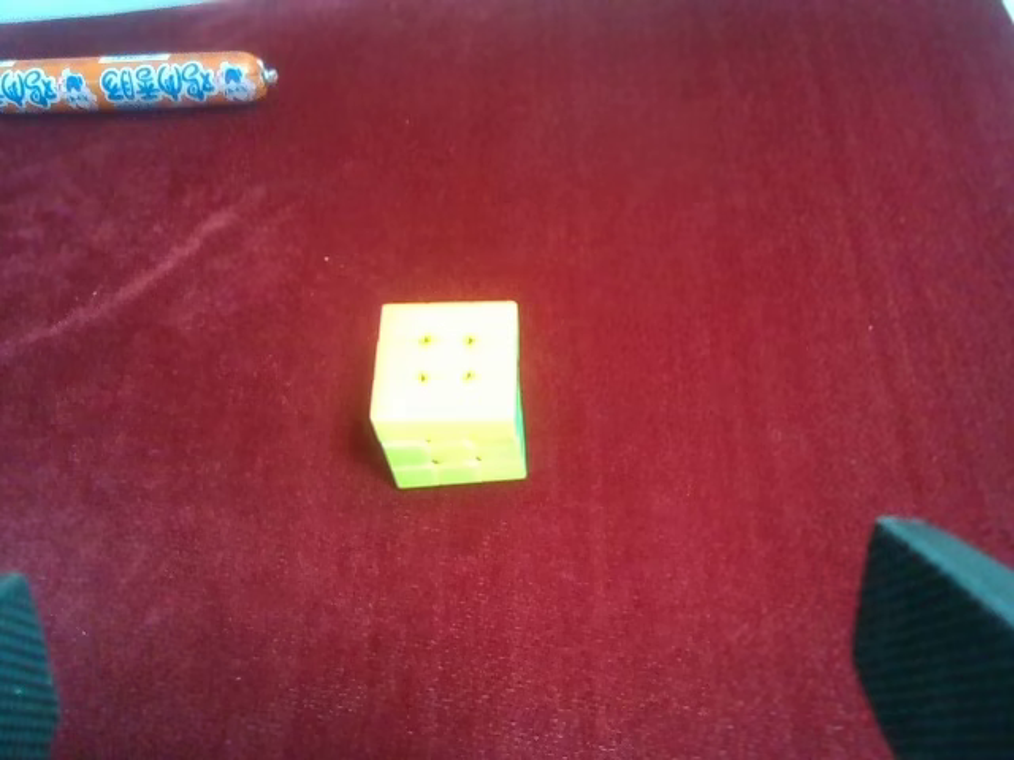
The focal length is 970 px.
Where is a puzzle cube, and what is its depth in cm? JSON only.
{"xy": [446, 404], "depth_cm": 36.0}
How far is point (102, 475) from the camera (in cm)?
42.1
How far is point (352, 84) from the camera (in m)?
0.57
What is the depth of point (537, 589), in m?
0.38
